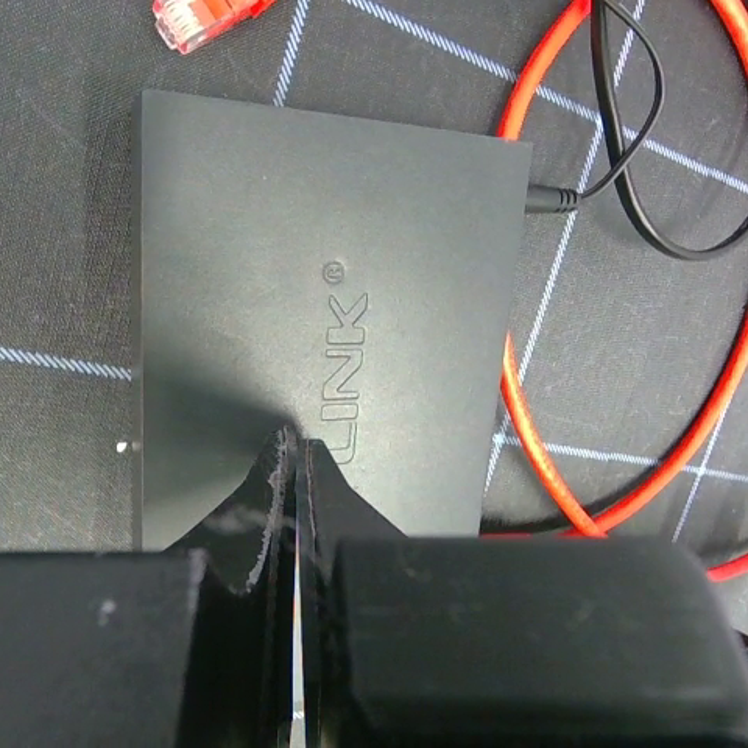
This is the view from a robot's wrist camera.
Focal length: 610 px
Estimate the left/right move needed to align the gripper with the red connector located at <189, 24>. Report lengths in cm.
left by 2.2
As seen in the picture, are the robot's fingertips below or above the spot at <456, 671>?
above
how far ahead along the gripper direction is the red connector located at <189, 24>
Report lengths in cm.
6.1
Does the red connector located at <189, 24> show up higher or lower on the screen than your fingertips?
higher
